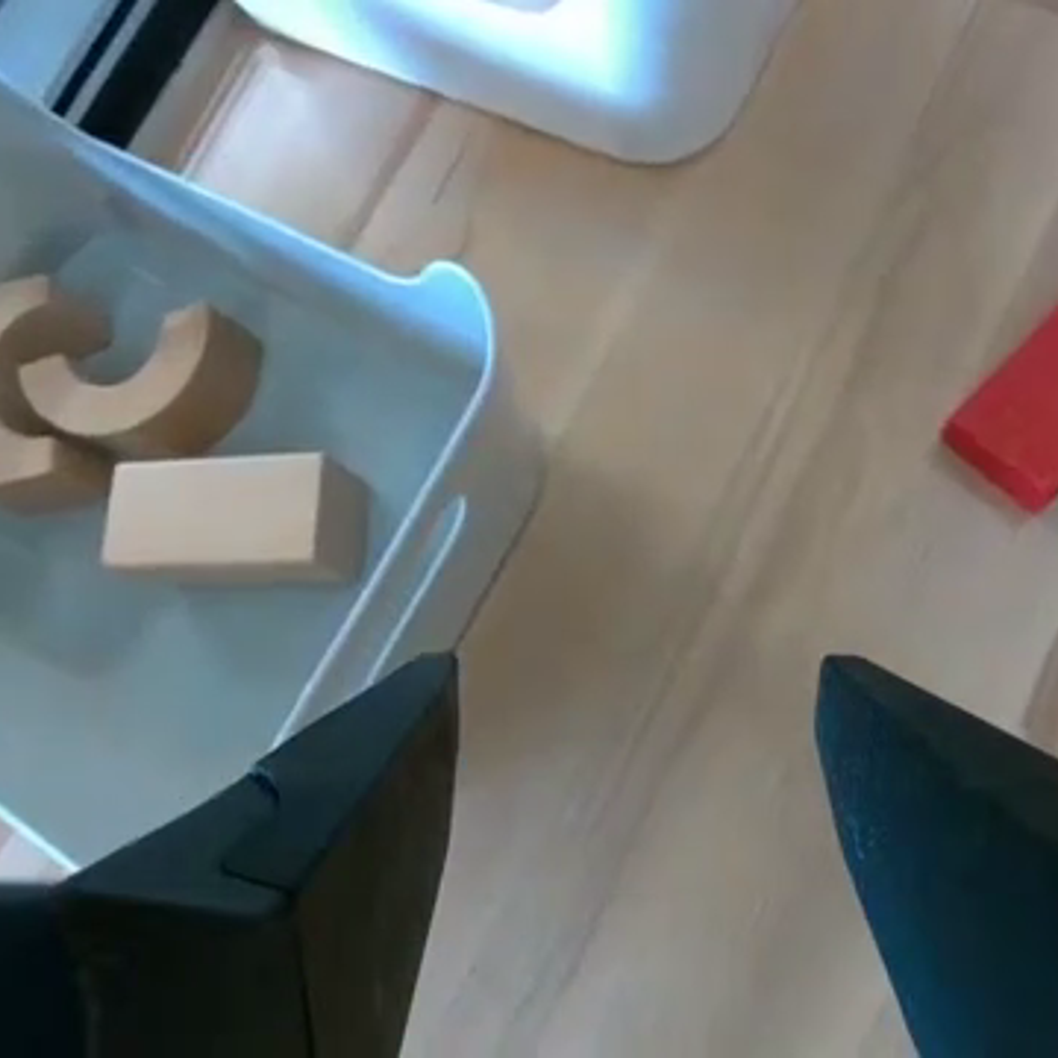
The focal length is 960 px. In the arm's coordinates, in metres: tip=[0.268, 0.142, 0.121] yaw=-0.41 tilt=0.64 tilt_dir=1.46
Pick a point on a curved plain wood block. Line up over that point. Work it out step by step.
Curved plain wood block: at (166, 412)
Spot straight below the gripper: (726, 751)
Error right in the image ≈ -0.146 m
Error up in the image ≈ 0.090 m
Image right, in the arm's axes = (cos(yaw), sin(yaw)) = (cos(-0.41), sin(-0.41)) = (0.917, -0.399)
Image up, in the arm's axes = (-sin(yaw), cos(yaw)) = (0.399, 0.917)
Move = error right × image right + error up × image up = -0.146 × (0.917, -0.399) + 0.090 × (0.399, 0.917) = (-0.098, 0.141) m
Target = tip + move = (0.268, 0.142) + (-0.098, 0.141) = (0.170, 0.283) m
Length of the move = √((-0.098)² + 0.141²) = 0.172 m
Lined up before the move (within 0.02 m)? 0.172 ≥ 0.02, so no
